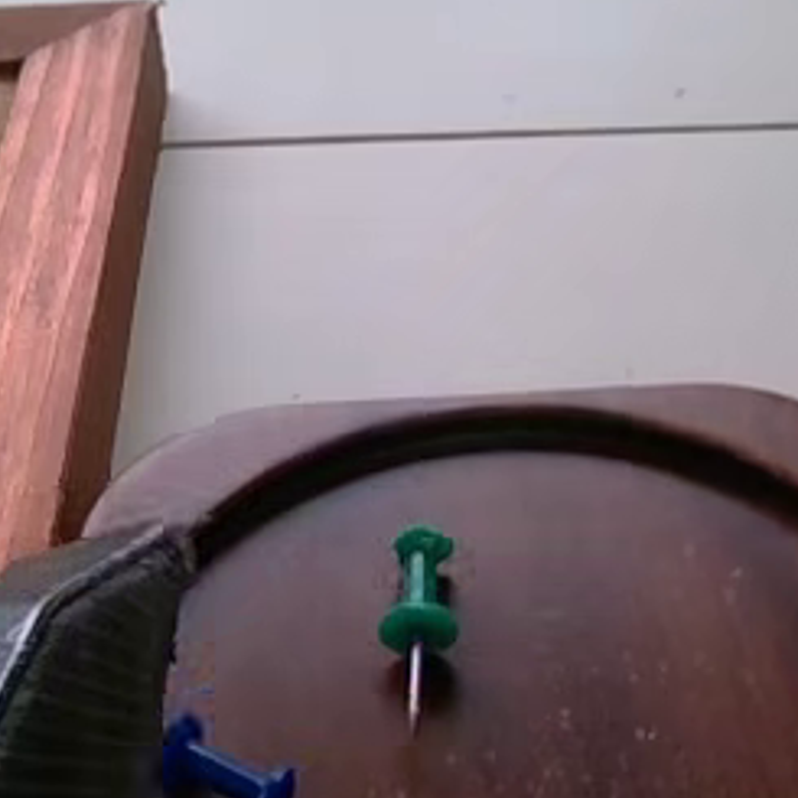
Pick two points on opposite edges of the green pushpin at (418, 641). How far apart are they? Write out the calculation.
Physical size ≈ 2.1 cm
Edges: (418, 526), (418, 718)
Apparent size = 718 − 526 = 192 px
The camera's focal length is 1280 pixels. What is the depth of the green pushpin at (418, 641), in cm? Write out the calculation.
Distance from the camera = focal length × physical size ÷ apparent size = 1280 × 2.1 ÷ 192 = 14.0 cm
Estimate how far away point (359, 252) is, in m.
0.194
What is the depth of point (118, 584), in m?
0.085
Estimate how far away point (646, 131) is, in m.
0.217
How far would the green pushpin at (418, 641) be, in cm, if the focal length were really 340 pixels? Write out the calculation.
Distance from the camera = focal length × physical size ÷ apparent size = 340 × 2.1 ÷ 192 = 3.7 cm
